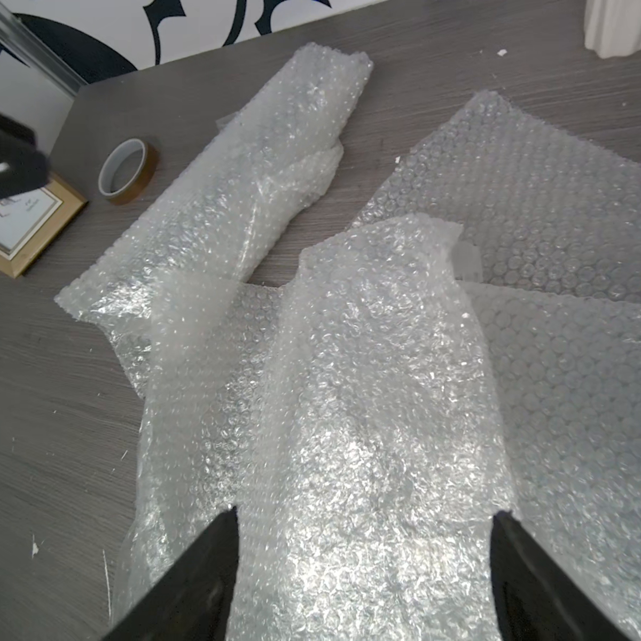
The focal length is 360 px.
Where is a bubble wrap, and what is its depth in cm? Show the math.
Position in the image: (261, 172)
Edges: (108, 334), (371, 67)
Apparent span = sqrt((371 - 108)^2 + (334 - 67)^2) = 375 px
Real span ≈ 30.3 cm
Distance from the camera = focal length * real span / apparent span = 360 * 30.3 / 375 = 29.1 cm
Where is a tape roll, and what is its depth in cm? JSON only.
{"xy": [122, 194], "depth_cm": 46.4}
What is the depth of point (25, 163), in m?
0.167
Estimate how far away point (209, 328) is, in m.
0.300
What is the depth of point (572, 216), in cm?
25.0
